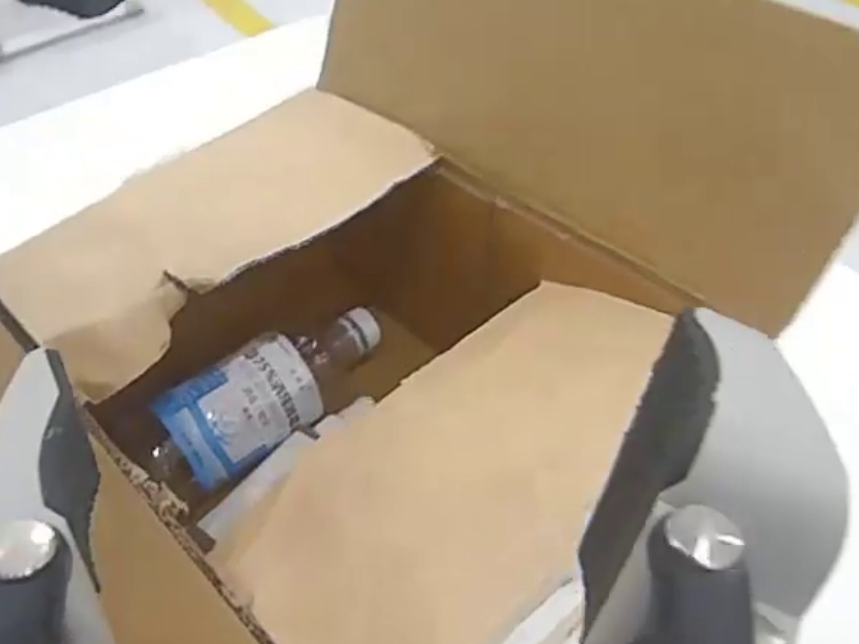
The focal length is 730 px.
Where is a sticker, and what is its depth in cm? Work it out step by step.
Position in the image: (230, 416)
Edges: (180, 447), (308, 368)
Apparent size = √((308 - 180)² + (447 - 368)²) = 150 px
Physical size ≈ 8.5 cm
Depth = focal length · physical size / apparent size = 730 · 8.5 / 150 = 41.4 cm
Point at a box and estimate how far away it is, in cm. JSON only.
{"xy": [529, 108], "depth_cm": 34.3}
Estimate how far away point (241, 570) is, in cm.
27.7
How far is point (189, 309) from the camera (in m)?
0.45
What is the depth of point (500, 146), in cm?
36.2
